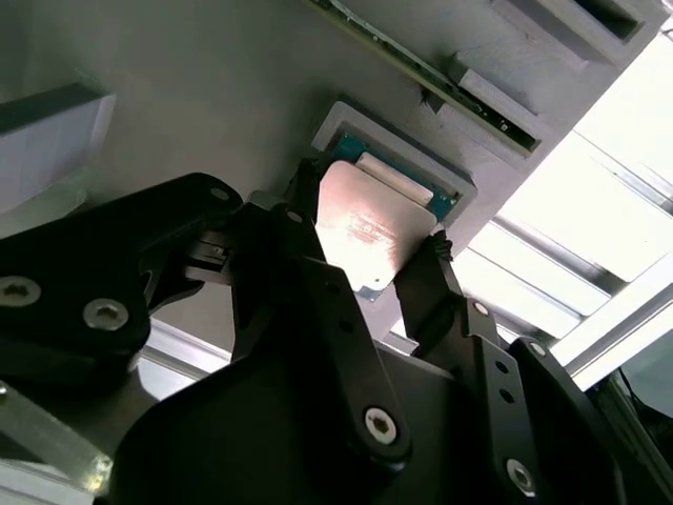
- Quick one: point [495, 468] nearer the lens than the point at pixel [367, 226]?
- Yep.
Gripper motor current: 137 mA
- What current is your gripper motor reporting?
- My gripper motor is reporting 137 mA.
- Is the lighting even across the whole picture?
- No, the right side is very bright and washed out while the gripper in front is quite dark.
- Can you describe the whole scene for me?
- Black gripper fingers with metal screws fill the lower part of the view, on either side of a shiny, flat metal piece with rounded corners. Behind it is a grey surface with a square grey holder containing a blue-green board, and a narrow green circuit board stands in grey supports near the top. Bright white panels or slats are visible on the right.
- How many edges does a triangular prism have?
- A triangular prism has nine edges.
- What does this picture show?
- A black robotic gripper is at a shiny metal-topped component, with a grey surface and some circuit boards behind it.
